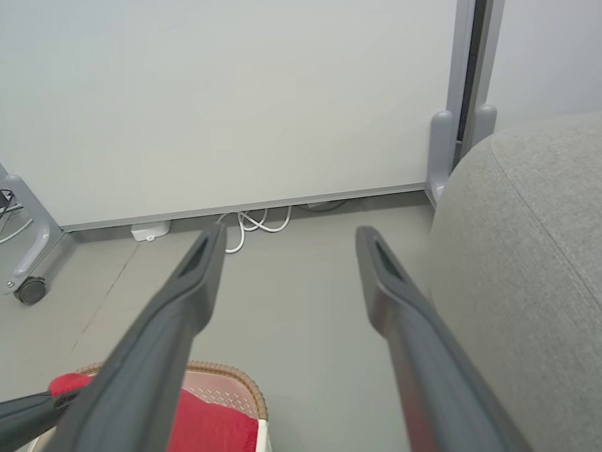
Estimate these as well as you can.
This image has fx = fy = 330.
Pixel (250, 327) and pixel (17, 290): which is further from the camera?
Pixel (17, 290).
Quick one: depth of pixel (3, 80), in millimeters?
Roughly 585 mm.
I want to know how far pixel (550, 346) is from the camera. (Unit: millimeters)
Roughly 212 mm.
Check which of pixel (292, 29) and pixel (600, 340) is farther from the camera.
Pixel (292, 29).
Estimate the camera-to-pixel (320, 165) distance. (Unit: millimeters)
Roughly 707 mm.
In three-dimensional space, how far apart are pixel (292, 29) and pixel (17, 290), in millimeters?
Roughly 806 mm.
